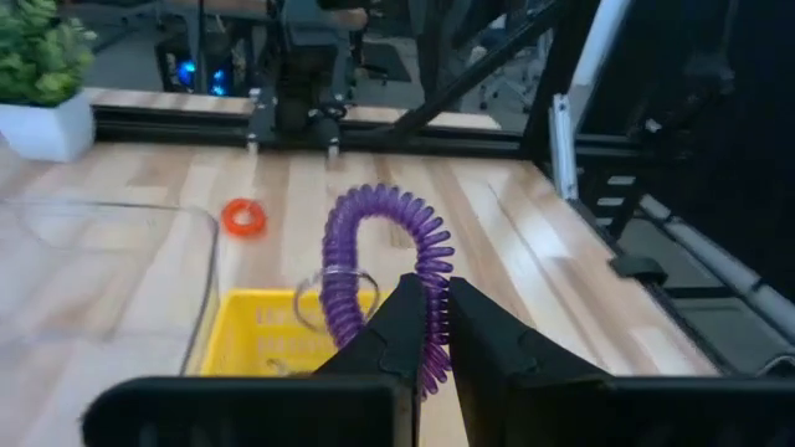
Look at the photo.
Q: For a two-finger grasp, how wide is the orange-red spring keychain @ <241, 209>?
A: That'd be about 0.044m.
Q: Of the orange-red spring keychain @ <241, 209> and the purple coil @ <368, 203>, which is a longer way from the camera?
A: I think the orange-red spring keychain.
